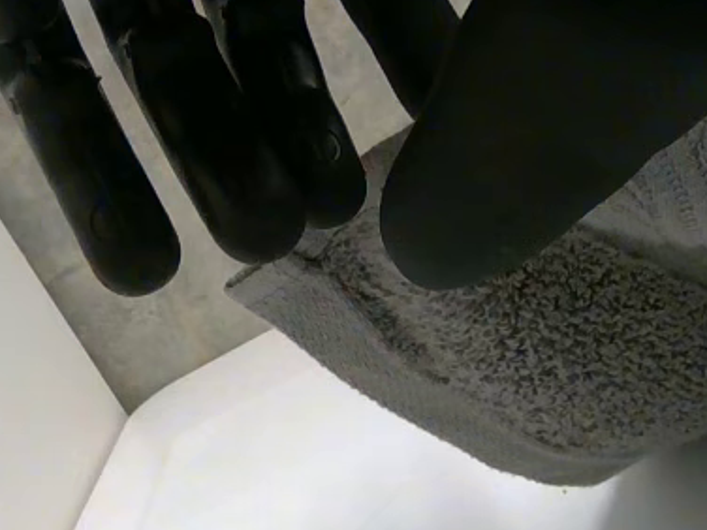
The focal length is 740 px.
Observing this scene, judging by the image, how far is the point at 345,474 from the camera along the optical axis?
39.8 centimetres

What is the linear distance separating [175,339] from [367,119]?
266 mm

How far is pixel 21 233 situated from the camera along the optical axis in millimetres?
645

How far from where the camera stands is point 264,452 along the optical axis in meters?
0.468

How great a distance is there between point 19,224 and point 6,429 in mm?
230

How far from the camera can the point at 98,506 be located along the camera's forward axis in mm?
498

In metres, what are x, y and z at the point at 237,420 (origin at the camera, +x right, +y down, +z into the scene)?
(-0.083, 0.112, 0.530)

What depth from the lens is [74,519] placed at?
1.619 ft

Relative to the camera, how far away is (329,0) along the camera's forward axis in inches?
24.89

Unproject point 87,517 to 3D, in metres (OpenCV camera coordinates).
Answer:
(-0.177, 0.169, 0.486)

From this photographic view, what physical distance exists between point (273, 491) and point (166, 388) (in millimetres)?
284

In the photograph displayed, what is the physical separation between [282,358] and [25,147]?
0.289 meters

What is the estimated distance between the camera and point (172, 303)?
2.204 feet

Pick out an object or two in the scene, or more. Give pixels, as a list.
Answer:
- towel (587, 341)

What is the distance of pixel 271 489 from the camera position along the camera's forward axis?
1.382 ft
